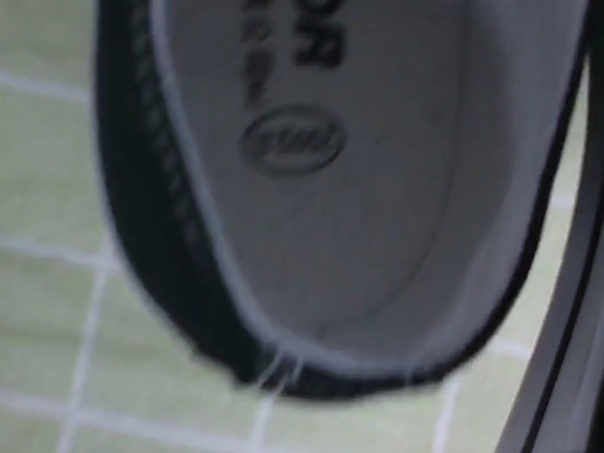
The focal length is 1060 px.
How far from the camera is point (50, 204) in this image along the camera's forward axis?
0.896 feet

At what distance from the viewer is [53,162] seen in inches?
10.76

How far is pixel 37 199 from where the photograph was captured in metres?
0.27

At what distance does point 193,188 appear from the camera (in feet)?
0.44

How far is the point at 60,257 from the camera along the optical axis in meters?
0.27

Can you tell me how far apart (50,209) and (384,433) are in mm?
107

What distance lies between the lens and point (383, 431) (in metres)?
0.28

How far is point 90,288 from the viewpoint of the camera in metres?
0.27

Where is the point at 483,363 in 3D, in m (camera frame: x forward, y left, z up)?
(0.289, -0.048, -0.037)

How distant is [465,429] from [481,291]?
0.16 meters

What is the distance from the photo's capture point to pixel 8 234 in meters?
0.27

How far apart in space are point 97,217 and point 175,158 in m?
0.14

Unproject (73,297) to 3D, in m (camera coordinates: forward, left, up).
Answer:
(0.273, 0.060, -0.018)

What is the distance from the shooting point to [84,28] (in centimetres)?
27.5

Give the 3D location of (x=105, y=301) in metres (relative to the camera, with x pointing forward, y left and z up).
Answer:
(0.275, 0.052, -0.020)
